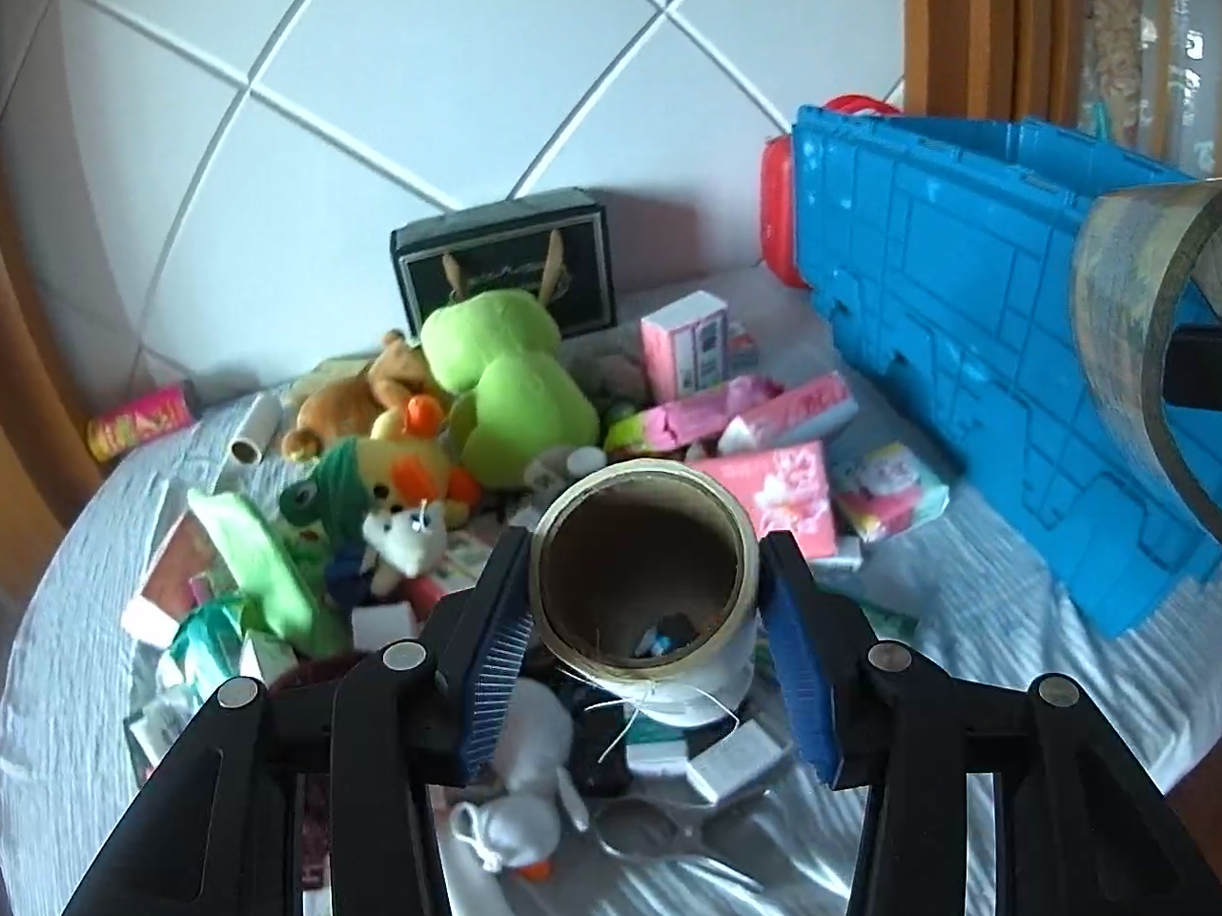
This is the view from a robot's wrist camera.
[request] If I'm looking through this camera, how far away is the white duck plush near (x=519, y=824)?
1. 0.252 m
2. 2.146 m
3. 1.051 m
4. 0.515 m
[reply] 1. 0.252 m
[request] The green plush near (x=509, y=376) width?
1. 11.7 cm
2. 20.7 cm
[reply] 1. 11.7 cm
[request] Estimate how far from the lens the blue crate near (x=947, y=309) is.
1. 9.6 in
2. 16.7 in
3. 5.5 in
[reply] 2. 16.7 in
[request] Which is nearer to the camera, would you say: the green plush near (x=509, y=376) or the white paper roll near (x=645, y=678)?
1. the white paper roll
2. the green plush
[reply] 1. the white paper roll
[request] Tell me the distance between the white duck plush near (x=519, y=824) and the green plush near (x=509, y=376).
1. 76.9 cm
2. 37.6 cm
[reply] 2. 37.6 cm
